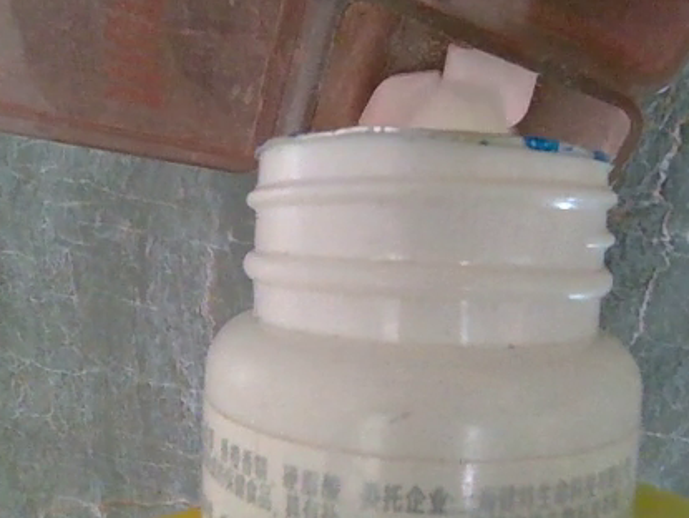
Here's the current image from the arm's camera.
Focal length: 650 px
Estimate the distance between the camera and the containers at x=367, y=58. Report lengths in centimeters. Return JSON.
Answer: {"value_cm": 7.9}
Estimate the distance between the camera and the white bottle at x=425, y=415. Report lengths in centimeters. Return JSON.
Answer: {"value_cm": 5.1}
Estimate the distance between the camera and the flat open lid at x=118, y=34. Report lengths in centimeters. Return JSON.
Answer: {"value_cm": 7.6}
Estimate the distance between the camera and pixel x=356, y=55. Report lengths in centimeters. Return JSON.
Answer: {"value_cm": 7.9}
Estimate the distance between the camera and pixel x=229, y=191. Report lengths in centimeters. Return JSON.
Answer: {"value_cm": 11.9}
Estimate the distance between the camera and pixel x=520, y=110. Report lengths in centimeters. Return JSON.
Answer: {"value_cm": 7.6}
